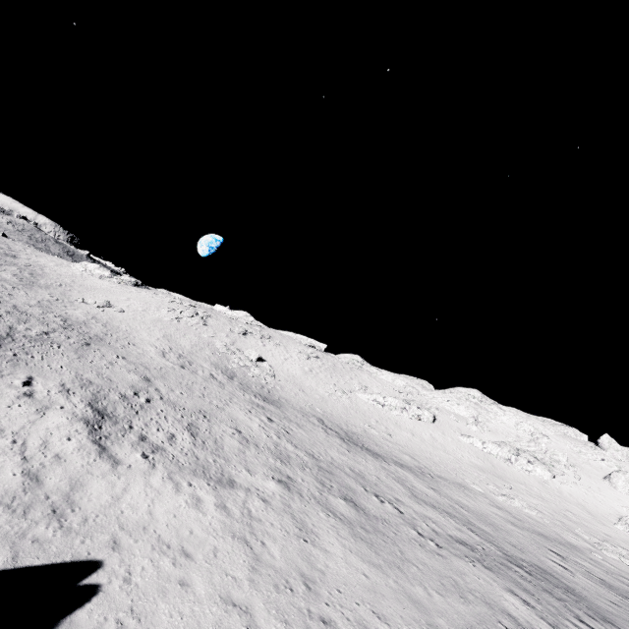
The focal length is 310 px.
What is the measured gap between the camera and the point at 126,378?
872 inches

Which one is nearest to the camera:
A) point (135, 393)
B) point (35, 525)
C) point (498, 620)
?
point (35, 525)

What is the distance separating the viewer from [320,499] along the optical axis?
1650cm

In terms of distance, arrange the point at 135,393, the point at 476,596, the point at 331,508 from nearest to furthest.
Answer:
the point at 476,596 → the point at 331,508 → the point at 135,393

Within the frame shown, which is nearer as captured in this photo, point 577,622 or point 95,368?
point 577,622

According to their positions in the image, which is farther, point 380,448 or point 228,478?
point 380,448

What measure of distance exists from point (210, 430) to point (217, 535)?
8.96 meters

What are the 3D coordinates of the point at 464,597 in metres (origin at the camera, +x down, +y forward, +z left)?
(11.14, 12.40, -5.91)

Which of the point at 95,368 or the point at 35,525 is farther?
the point at 95,368

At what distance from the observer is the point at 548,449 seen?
1842 inches

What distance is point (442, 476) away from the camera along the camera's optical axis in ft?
109

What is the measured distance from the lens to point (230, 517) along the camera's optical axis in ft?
41.1

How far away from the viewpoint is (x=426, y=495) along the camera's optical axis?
79.1 ft

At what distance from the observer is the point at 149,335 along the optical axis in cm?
3916

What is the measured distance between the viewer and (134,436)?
1582cm

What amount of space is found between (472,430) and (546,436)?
1425 cm

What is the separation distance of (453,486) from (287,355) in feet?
102

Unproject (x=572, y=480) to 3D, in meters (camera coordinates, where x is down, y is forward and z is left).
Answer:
(21.67, 41.16, -33.76)

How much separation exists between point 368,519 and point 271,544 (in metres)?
6.43

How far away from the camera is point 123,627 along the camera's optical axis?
7.23m

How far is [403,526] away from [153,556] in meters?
12.6

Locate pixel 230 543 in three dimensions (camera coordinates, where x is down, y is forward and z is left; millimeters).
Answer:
(8129, 11141, 2977)

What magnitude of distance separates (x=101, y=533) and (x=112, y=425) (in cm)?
742
